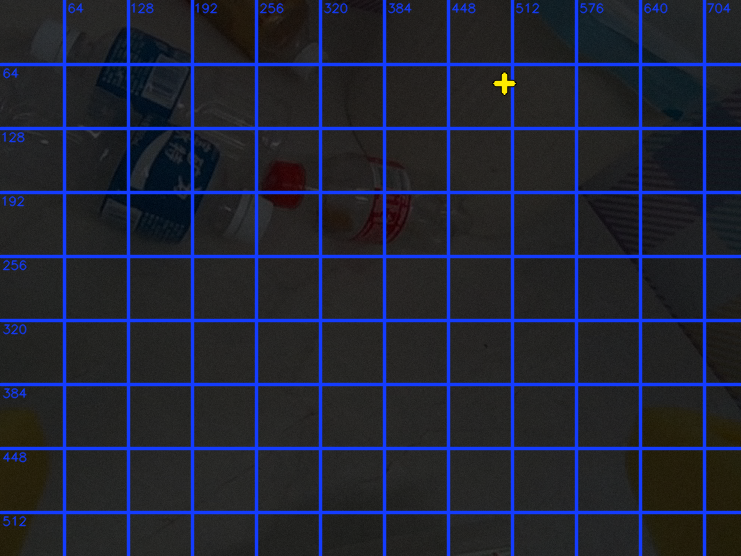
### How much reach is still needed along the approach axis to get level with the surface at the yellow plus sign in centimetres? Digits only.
33.3

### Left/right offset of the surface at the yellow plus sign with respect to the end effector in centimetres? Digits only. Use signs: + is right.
11.9

